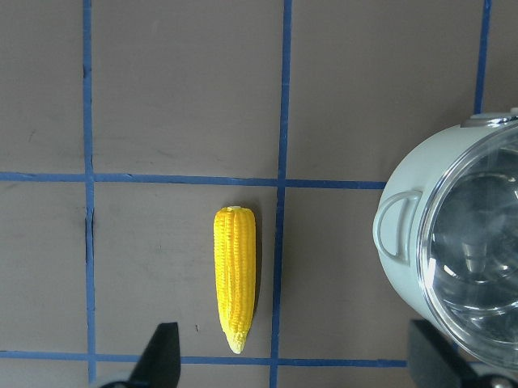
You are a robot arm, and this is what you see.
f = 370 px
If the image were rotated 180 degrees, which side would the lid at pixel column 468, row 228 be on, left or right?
left

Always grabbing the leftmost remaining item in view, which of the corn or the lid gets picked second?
the lid

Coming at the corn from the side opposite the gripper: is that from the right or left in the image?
left

